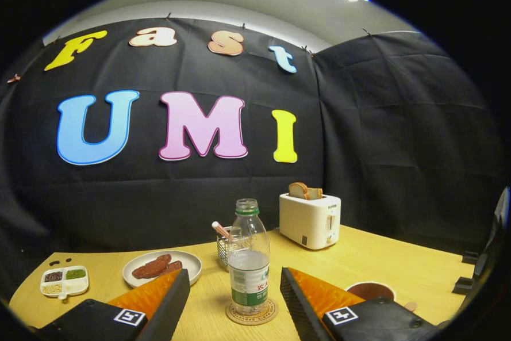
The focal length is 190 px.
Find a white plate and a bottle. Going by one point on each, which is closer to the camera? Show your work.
White plate: at (191, 263), depth ~ 45.1 cm
Bottle: at (248, 258), depth ~ 23.2 cm
Depths: 23.2 < 45.1
Closer: bottle
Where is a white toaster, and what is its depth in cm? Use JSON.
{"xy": [309, 217], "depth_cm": 49.4}
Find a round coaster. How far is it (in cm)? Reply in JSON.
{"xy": [248, 320], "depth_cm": 24.0}
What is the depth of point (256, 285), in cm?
23.7
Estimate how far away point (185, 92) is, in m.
0.59
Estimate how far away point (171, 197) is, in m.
0.60
